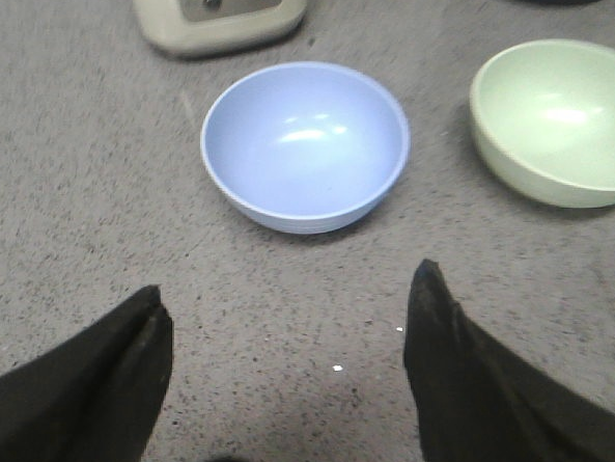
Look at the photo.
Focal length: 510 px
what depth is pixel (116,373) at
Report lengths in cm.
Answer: It's roughly 8.6 cm from the lens.
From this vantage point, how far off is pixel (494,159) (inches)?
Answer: About 13.2 in.
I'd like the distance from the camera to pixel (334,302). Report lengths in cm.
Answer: I'd estimate 32.5 cm.
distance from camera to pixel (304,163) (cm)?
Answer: Approximately 37.3 cm.
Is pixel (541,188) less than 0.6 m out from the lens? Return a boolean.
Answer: True
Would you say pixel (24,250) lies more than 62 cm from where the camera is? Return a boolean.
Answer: False
